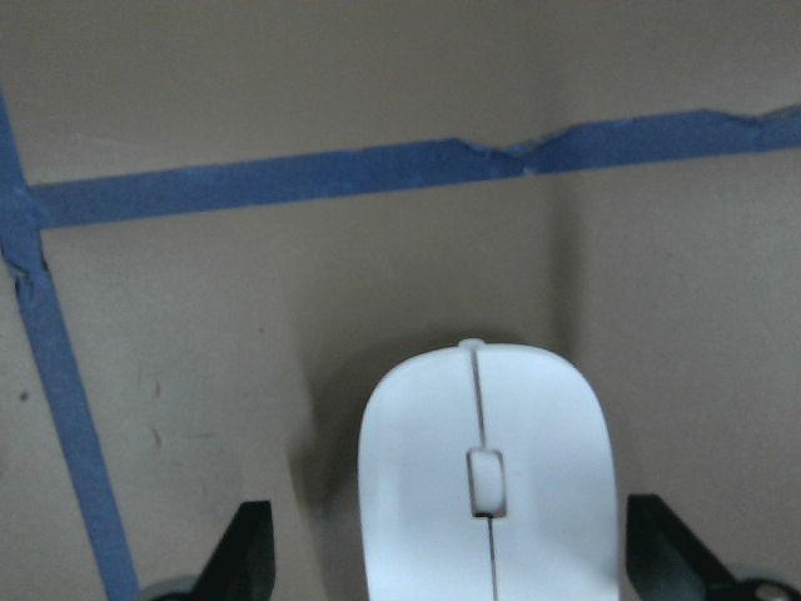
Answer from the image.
### What left-right shift would put the TCP in line with the mouse? Roughly is fine.
7 millimeters right.

